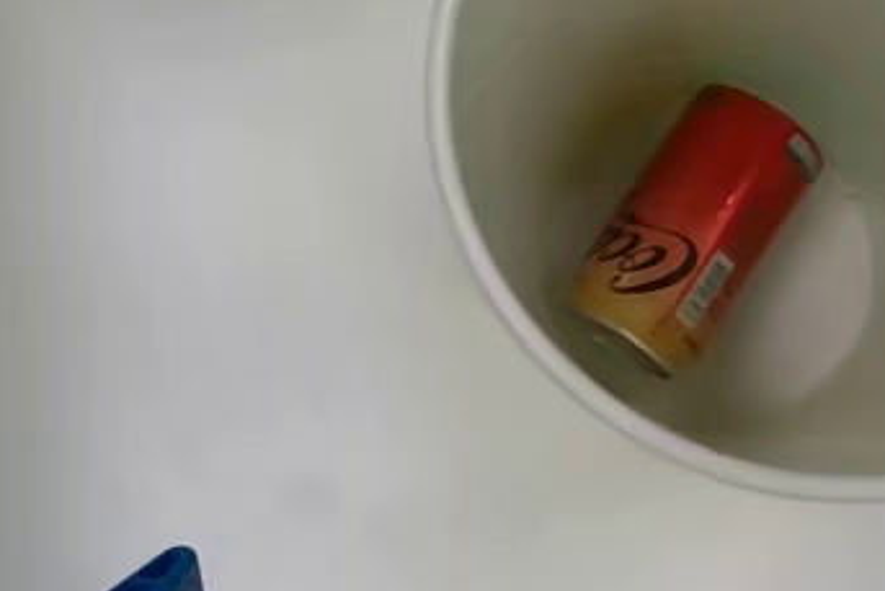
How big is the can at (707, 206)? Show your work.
Physical size ≈ 12.2 cm
Opposite edges: (620, 339), (774, 107)
Size in pixels = √((774 - 620)² + (339 - 107)²) = 278 px
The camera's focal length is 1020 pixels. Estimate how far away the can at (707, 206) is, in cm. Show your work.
Distance from the camera = focal length · physical size / size in pixels = 1020 · 12.2 / 278 = 44.8 cm
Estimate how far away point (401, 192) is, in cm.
49.6
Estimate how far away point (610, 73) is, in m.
0.425
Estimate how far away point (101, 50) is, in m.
0.503
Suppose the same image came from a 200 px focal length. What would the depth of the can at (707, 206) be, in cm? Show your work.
Distance from the camera = focal length · physical size / size in pixels = 200 · 12.2 / 278 = 8.8 cm
